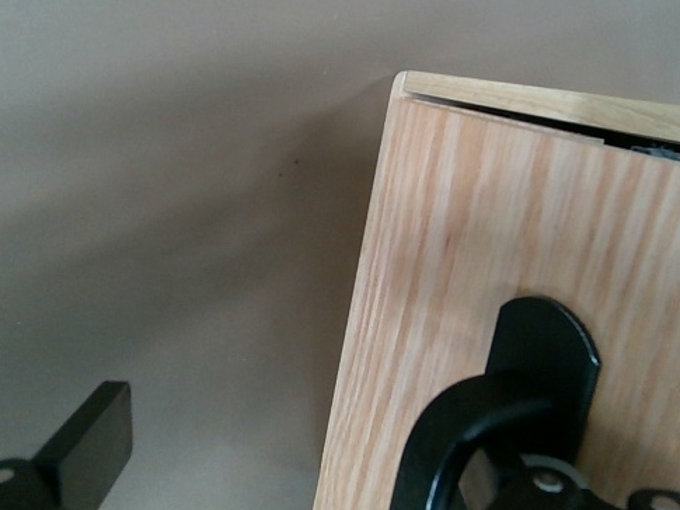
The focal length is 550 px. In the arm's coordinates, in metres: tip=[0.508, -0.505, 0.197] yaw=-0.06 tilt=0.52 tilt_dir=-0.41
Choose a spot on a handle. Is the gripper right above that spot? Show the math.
Handle: at (534, 374)
Where the gripper would land: (150, 184)
Gap right in the picture ≈ 0.095 m
Gap up in the picture ≈ -0.030 m
Picture right, in the arm's axes = (cos(yaw), sin(yaw)) = (cos(-0.06), sin(-0.06)) = (0.998, -0.060)
Picture up, in the arm's axes = (-sin(yaw), cos(yaw)) = (0.060, 0.998)
Move = gap right × picture right + gap up × picture up = 0.095 × (0.998, -0.060) + (-0.030) × (0.060, 0.998) = (0.093, -0.036) m
Target = tip + move = (0.508, -0.505) + (0.093, -0.036) = (0.601, -0.541) m
Distance to move = √(0.093² + (-0.036)²) = 0.100 m
Lined up (within 0.02 m)? 0.100 ≥ 0.02, so no
